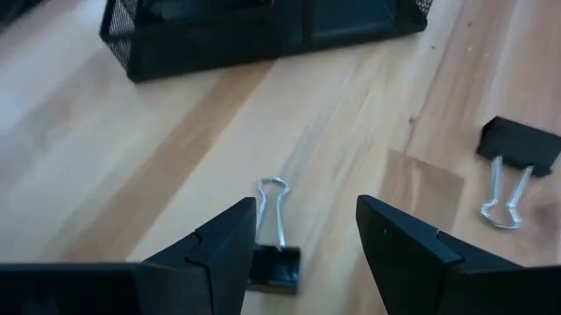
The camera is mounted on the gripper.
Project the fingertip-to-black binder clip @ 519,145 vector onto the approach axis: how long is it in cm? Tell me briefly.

Approximately 4.2 centimeters.

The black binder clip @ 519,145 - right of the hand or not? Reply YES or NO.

YES

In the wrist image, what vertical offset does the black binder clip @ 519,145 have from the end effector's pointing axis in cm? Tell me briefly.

Should be 1.3 centimeters up.

